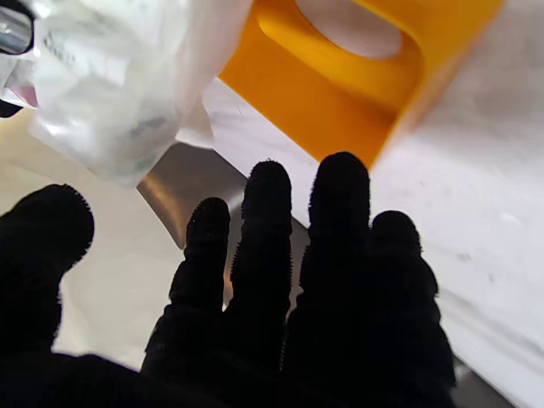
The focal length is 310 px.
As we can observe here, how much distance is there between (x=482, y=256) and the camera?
0.843 ft

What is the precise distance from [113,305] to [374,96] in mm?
467

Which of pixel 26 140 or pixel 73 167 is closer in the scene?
pixel 73 167

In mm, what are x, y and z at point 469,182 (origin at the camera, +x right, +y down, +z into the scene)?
(128, -14, 218)

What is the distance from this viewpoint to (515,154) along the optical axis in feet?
0.600

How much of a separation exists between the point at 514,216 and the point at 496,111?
75mm

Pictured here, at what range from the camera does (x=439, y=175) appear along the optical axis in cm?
23.3

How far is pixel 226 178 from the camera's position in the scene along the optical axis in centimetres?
60.3

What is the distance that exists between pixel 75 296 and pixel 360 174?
537mm

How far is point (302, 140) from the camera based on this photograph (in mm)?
224

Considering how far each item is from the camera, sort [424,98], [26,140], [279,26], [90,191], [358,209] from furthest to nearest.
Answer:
[26,140]
[90,191]
[279,26]
[424,98]
[358,209]

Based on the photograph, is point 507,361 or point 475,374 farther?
point 475,374

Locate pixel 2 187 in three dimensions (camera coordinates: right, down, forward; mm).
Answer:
(-583, -35, 603)

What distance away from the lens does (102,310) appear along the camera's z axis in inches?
18.13

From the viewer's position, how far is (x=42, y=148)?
66.8 centimetres

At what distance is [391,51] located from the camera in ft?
0.638

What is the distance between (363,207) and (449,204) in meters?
0.183

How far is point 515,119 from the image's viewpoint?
0.171 metres

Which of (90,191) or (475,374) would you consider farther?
(90,191)

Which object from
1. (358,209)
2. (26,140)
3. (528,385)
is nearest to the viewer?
(358,209)

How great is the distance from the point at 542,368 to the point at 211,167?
534 mm

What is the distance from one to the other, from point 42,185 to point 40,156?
9.6 cm

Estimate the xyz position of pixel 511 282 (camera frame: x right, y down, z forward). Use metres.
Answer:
(0.179, 0.060, 0.252)
